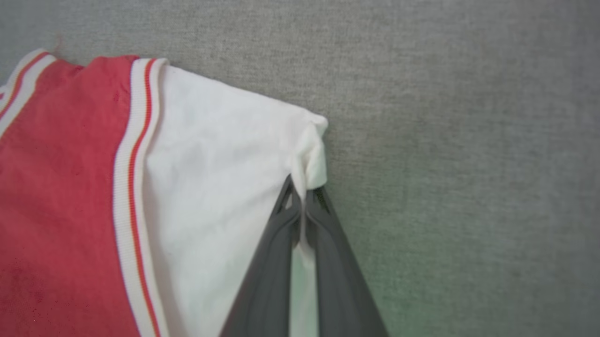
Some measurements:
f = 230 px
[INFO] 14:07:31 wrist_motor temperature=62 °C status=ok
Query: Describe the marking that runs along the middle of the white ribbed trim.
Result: a thin red stripe
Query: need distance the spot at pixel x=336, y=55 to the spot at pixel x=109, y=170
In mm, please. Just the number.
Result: 121
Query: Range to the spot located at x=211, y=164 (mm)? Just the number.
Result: 103
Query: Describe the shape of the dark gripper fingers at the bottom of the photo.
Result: They are long and tapered, narrowing toward their tips.
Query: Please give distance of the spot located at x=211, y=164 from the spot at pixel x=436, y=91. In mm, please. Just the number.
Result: 103
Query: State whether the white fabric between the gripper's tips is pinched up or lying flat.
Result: The white fabric there is pinched up into a fold.
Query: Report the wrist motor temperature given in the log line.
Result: The wrist motor temperature is 62 °C.
